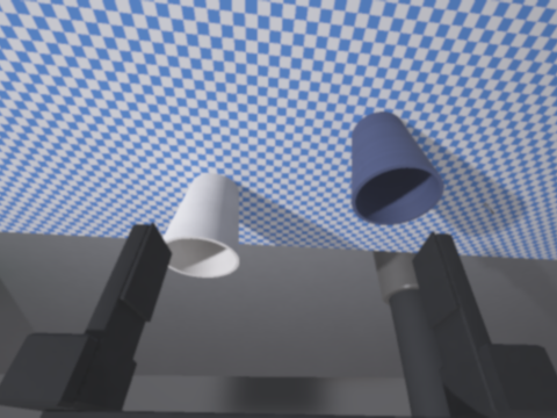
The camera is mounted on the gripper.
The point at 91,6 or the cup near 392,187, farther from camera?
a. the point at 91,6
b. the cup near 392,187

b. the cup near 392,187

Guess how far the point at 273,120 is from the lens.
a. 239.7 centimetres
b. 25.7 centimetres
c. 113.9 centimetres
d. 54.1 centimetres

b. 25.7 centimetres

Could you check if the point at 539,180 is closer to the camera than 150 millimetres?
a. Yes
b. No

b. No

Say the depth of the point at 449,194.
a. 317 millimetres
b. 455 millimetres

a. 317 millimetres

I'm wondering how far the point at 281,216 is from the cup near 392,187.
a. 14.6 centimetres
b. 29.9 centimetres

a. 14.6 centimetres

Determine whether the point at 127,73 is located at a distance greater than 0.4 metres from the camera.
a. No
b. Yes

a. No

